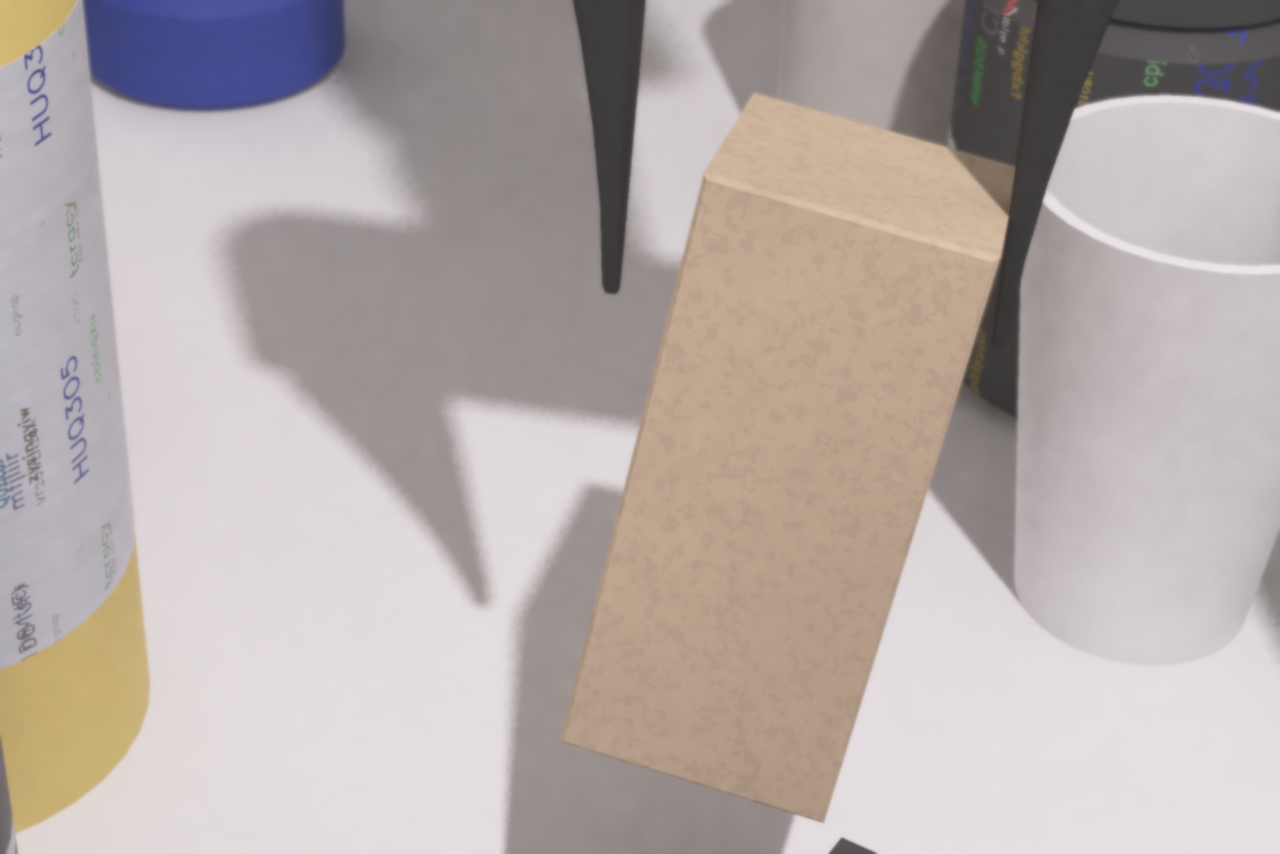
(1) How big is the depth gap between the cup at (1151, 379) and the box at (786, 451)?
(1) 84 millimetres (2) 150 millimetres (3) 47 millimetres
Solution: (1) 84 millimetres
(2) How big is the depth gap between pixel (878, 10) and pixel (564, 639)?
(1) 53 millimetres (2) 112 millimetres (3) 25 millimetres (4) 237 millimetres
Solution: (2) 112 millimetres
(3) How big is the depth gap between pixel (947, 444) and pixel (1185, 608)?
(1) 40 millimetres (2) 76 millimetres
Solution: (2) 76 millimetres
(4) How big is the depth gap between pixel (967, 398) and pixel (1207, 711)?
(1) 94 millimetres (2) 188 millimetres (3) 47 millimetres
Solution: (1) 94 millimetres
(5) Tell me the distance from the viewpoint to pixel (767, 835).
(1) 469 millimetres (2) 808 millimetres
Solution: (1) 469 millimetres
(6) Judging from the image, how far is the box at (786, 451) from the cup at (1151, 379)?
(1) 114 millimetres (2) 356 millimetres (3) 244 millimetres (4) 167 millimetres
Solution: (1) 114 millimetres
(7) distance from pixel (1185, 608) to pixel (1207, 711)?
(1) 22 millimetres (2) 11 millimetres
Solution: (1) 22 millimetres
(8) Estimate, in the real 3D scene, the distance from pixel (767, 835) to pixel (564, 639).
(1) 150 millimetres (2) 70 millimetres (3) 33 millimetres
Solution: (2) 70 millimetres
